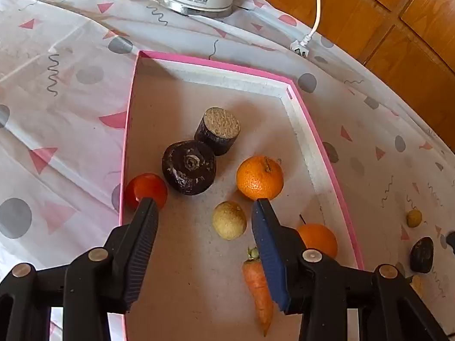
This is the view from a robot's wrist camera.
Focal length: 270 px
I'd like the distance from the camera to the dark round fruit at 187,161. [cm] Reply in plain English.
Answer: The range from the camera to the dark round fruit at 187,161 is 19.6 centimetres.
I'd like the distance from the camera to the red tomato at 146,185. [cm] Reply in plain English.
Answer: The range from the camera to the red tomato at 146,185 is 17.1 centimetres.
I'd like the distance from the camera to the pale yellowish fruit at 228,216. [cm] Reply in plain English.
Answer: The range from the camera to the pale yellowish fruit at 228,216 is 17.8 centimetres.
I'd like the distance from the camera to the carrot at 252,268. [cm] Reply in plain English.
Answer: The range from the camera to the carrot at 252,268 is 16.3 centimetres.
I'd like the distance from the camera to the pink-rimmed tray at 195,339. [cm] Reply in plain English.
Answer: The range from the camera to the pink-rimmed tray at 195,339 is 13.6 centimetres.
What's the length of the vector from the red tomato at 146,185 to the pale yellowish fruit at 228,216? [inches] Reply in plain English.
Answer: The distance from the red tomato at 146,185 to the pale yellowish fruit at 228,216 is 2.4 inches.
